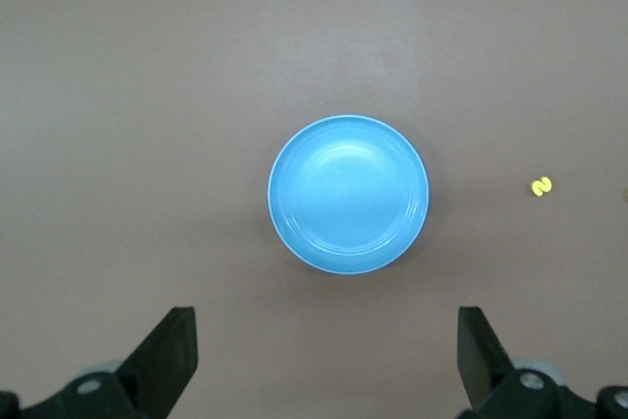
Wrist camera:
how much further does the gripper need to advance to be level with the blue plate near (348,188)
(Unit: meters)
0.398 meters.

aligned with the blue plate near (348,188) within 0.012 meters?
No.

